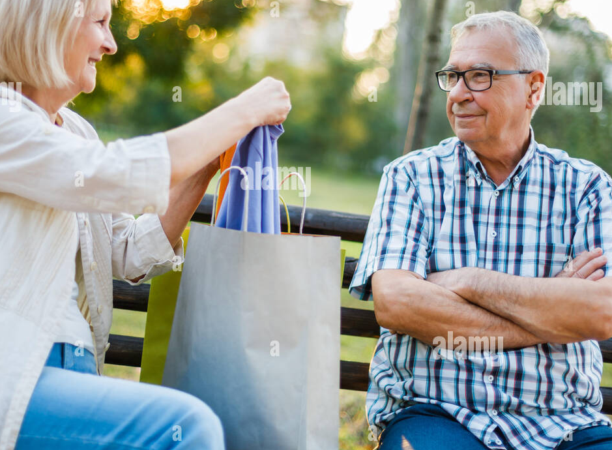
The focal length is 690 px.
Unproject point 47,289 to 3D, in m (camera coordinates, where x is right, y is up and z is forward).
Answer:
(-0.65, -0.16, 1.72)

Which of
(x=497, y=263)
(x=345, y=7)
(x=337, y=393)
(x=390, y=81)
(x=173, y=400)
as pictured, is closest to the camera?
(x=173, y=400)

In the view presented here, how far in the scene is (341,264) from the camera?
83.0 inches

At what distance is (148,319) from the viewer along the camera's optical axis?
7.48 feet

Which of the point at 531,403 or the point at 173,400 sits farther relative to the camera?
the point at 531,403

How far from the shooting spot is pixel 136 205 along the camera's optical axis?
5.37 feet

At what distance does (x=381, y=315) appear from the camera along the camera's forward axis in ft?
7.30

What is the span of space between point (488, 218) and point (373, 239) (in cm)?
41

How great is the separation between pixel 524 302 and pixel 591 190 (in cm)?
57

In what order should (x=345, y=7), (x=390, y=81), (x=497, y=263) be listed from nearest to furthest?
(x=497, y=263)
(x=345, y=7)
(x=390, y=81)

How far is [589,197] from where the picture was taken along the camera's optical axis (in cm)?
245

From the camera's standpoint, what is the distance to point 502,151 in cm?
249

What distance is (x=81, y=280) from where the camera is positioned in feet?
6.52

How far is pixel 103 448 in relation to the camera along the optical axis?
1.63 m

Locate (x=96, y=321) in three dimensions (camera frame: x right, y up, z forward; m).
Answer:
(-0.61, -0.28, 2.00)

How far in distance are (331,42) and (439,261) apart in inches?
1568

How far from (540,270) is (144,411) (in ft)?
4.65

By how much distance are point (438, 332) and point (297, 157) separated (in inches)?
1402

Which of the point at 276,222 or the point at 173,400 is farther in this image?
the point at 276,222

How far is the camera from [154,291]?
226 cm

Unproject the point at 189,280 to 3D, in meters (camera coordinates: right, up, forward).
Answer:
(-0.33, -0.16, 1.98)

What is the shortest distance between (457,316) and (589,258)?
515 mm
